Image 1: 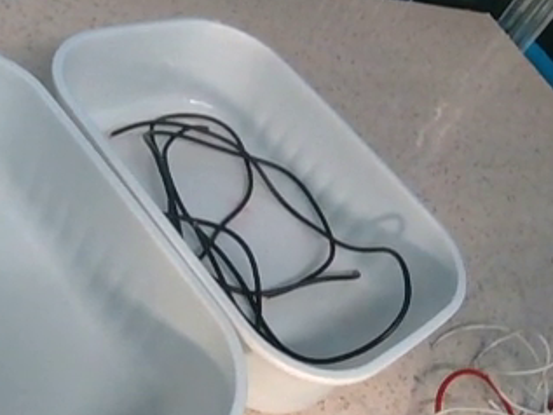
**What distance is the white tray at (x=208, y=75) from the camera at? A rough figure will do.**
464 mm

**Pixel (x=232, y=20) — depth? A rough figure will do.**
581 mm

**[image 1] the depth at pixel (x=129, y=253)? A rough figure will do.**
317 mm

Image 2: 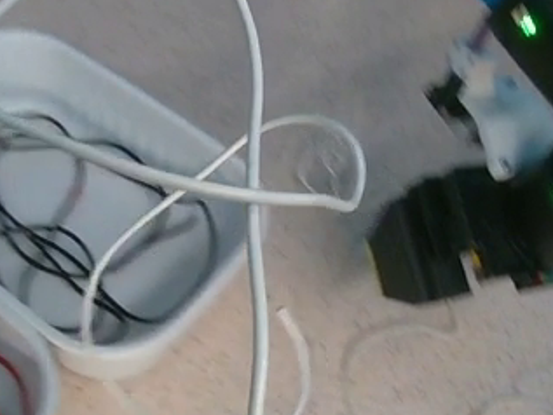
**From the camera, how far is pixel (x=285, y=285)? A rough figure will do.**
453 mm

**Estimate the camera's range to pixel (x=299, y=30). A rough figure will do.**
612 mm

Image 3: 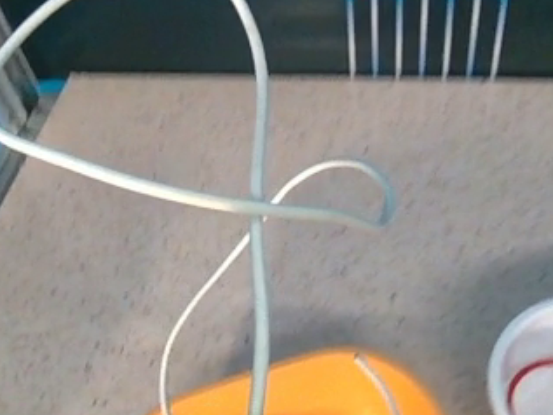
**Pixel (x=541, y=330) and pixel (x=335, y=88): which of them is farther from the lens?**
Pixel (x=335, y=88)

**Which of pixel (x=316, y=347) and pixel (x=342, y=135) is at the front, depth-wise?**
Pixel (x=316, y=347)

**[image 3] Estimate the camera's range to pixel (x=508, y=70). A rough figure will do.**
537 mm

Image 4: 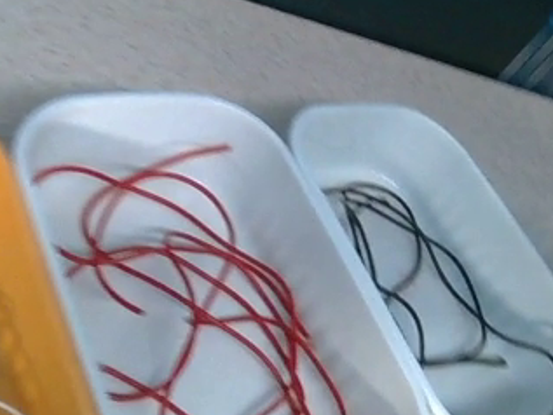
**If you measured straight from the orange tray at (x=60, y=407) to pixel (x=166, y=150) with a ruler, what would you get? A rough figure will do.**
188 mm

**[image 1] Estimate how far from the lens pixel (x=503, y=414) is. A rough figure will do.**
382 mm

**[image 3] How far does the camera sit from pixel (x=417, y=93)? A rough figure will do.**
542 mm

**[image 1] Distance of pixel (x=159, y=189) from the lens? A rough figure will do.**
410 mm

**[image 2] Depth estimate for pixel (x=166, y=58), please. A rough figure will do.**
560 mm

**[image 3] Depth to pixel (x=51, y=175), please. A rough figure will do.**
539 mm

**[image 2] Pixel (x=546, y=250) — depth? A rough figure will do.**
321 mm

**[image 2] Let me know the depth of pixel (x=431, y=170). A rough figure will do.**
541 mm

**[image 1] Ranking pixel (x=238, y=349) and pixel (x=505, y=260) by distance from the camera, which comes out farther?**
Pixel (x=505, y=260)

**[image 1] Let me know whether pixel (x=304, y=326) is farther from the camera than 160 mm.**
Yes

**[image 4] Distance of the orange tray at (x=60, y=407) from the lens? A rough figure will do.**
270 mm

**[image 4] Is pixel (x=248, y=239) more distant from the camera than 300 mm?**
Yes

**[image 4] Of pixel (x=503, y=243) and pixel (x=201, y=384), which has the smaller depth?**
Pixel (x=201, y=384)

